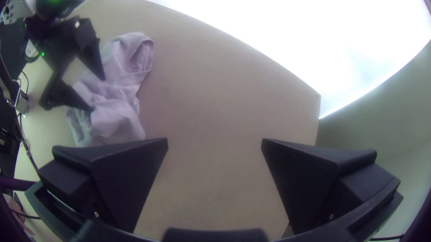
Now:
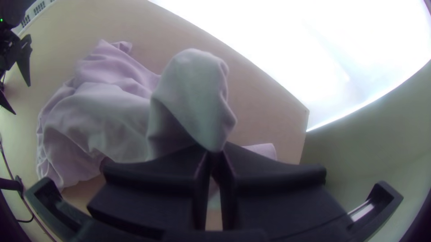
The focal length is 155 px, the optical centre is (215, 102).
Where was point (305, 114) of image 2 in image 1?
[317, 99]
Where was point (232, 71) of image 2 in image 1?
[250, 65]
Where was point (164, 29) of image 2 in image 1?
[186, 33]
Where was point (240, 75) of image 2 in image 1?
[257, 69]
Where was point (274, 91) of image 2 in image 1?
[287, 80]
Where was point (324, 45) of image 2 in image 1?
[328, 36]
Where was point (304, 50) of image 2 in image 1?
[310, 42]
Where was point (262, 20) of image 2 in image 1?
[271, 18]
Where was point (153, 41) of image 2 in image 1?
[179, 45]
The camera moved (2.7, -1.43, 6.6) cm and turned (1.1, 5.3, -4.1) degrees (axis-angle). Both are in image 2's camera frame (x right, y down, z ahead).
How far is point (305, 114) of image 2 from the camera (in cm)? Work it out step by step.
Match in image 1: (317, 99)
Lens distortion: too large to triangulate
Estimated depth ≈ 45.9 cm
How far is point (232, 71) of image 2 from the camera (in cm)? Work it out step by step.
Match in image 1: (250, 65)
Lens distortion: small
Without the rotation = (250, 65) rotated by (-1.1, -5.3, 4.1) degrees = (237, 71)
Shift in x = 237 − 232 = 5 px, too small to triangulate
Estimated depth ≈ 41.8 cm
